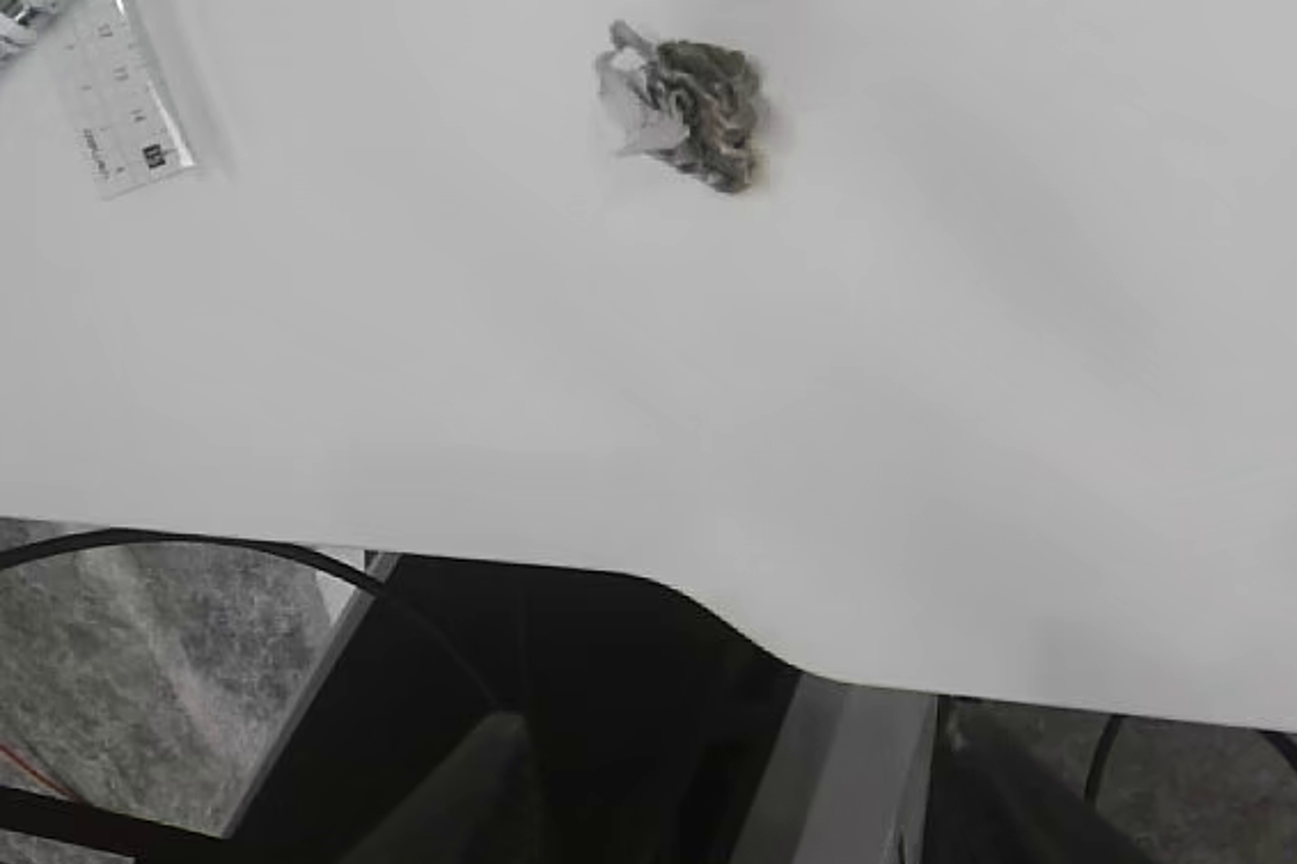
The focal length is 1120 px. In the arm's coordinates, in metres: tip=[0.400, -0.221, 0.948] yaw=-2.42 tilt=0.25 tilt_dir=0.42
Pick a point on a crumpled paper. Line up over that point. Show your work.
Crumpled paper: pixel (681, 99)
Where the gripper would land: (876, 388)
Offset right in the picture ≈ -0.042 m
Offset up in the picture ≈ 0.064 m
Picture right, in the arm's axes = (cos(yaw), sin(yaw)) = (cos(-2.42), sin(-2.42)) = (-0.751, -0.661)
Picture up, in the arm's axes = (-sin(yaw), cos(yaw)) = (0.661, -0.751)
Move = offset right × picture right + offset up × picture up = -0.042 × (-0.751, -0.661) + 0.064 × (0.661, -0.751) = (0.074, -0.020) m
Target = tip + move = (0.400, -0.221) + (0.074, -0.020) = (0.474, -0.241) m
Distance to move = √(0.074² + (-0.020)²) = 0.077 m
Already lined up (within 0.02 m)? 0.077 ≥ 0.02, so no
